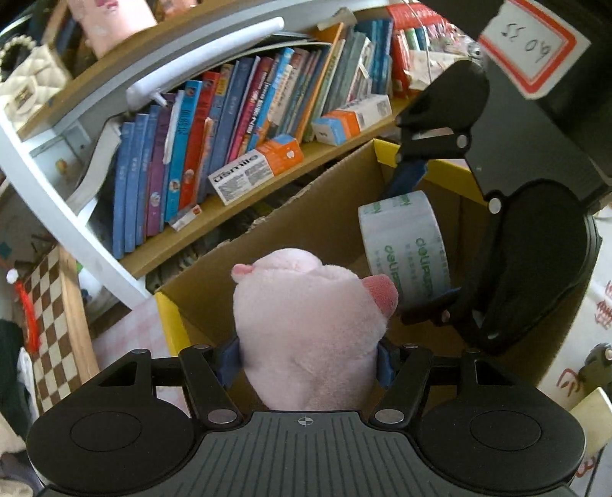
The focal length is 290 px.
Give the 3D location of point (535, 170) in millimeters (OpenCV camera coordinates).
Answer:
(90, -37, 81)

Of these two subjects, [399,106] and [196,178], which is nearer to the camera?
[196,178]

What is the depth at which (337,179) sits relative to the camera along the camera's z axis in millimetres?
242

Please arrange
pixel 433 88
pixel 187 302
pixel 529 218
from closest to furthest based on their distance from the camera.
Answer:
pixel 529 218, pixel 433 88, pixel 187 302

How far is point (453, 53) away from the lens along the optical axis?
0.42m

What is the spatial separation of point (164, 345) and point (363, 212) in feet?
0.98

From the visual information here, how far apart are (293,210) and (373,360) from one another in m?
0.16

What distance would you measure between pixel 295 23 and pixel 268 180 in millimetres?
354

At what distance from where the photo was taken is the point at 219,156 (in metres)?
0.42

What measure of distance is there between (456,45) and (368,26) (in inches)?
8.23

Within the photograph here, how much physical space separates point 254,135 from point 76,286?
14.93 inches

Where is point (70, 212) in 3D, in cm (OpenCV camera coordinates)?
(-32.2, -7.0, 28.6)

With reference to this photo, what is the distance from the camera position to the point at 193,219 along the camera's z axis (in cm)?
42.5

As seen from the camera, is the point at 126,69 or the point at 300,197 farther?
the point at 126,69

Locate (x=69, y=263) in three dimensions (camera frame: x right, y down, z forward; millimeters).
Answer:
(-382, 0, 341)

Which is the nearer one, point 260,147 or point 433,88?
point 433,88

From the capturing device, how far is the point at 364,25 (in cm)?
40.7

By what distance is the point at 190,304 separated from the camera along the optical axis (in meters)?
0.22

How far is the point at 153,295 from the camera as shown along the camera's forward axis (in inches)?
15.96

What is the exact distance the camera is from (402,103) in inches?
18.66

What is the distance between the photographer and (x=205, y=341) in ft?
0.74

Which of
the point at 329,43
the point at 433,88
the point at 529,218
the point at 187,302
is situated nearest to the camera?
the point at 529,218

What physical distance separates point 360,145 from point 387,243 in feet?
1.21
